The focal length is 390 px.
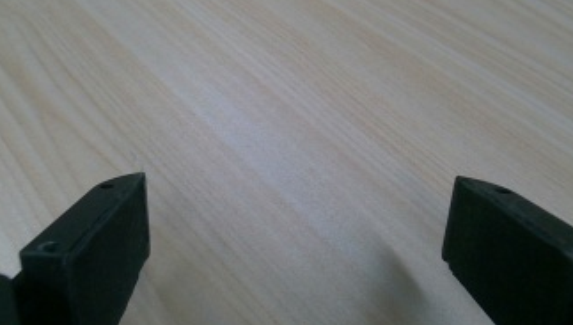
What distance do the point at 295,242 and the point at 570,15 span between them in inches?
6.52

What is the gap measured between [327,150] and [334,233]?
0.030 m

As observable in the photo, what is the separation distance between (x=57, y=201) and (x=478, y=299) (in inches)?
4.64

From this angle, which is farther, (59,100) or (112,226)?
(59,100)

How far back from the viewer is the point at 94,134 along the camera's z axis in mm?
127

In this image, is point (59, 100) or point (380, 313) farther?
point (59, 100)

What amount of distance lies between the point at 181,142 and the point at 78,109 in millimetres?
40

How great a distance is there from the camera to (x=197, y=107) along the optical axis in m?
0.137

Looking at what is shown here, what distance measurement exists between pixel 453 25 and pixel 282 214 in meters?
0.116

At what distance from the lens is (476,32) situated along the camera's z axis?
0.558 ft

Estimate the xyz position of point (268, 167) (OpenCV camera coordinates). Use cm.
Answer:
(-0.6, 0.2, 12.8)

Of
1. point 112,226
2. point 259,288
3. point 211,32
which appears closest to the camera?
point 112,226

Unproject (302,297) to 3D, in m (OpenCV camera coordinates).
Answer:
(0.004, 0.038, 0.109)

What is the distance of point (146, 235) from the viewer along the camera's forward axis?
0.094 metres

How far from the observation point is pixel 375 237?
120mm

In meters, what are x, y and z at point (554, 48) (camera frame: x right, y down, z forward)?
(0.112, -0.048, 0.170)

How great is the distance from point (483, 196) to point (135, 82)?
11.7cm

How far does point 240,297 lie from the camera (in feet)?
0.353

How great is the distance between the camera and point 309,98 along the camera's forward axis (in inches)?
5.65

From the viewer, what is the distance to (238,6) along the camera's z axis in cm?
16.4

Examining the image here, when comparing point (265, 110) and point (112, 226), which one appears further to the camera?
point (265, 110)

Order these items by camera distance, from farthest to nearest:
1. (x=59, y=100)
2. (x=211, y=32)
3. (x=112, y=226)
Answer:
(x=211, y=32) > (x=59, y=100) > (x=112, y=226)

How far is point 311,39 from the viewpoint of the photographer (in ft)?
0.520
